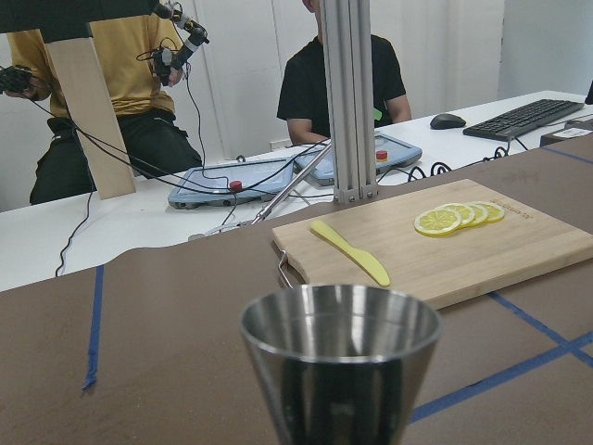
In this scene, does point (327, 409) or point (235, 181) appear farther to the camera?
point (235, 181)

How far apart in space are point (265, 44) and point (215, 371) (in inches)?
91.73

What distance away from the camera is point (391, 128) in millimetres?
1437

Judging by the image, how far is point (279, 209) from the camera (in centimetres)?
95.3

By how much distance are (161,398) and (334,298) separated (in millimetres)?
242

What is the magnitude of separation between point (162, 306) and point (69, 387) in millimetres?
128

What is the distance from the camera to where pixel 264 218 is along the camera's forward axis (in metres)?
0.895

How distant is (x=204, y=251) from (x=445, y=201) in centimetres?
35.0

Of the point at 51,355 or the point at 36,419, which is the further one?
the point at 51,355

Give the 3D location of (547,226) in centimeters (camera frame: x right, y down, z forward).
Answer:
(30.4, 0.2, 52.4)

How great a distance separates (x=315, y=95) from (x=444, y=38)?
129.7 centimetres

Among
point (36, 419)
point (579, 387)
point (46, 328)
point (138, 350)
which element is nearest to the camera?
point (579, 387)

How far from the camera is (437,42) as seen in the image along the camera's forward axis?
2.522 meters

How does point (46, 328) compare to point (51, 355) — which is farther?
point (46, 328)

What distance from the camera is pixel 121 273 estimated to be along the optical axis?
580 mm

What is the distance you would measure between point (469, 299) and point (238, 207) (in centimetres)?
63.4

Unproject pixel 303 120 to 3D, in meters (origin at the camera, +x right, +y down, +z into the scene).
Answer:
(0.024, -0.396, 1.643)

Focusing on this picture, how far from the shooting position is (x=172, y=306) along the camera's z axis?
498mm

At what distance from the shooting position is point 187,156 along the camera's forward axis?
140.0 cm

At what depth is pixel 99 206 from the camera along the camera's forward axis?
1110 millimetres

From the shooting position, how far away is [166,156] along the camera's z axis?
1378 millimetres

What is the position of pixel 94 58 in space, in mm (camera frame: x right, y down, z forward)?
(-487, -400, 1036)

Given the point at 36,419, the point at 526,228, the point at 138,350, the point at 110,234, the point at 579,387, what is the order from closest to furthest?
the point at 579,387, the point at 36,419, the point at 138,350, the point at 526,228, the point at 110,234
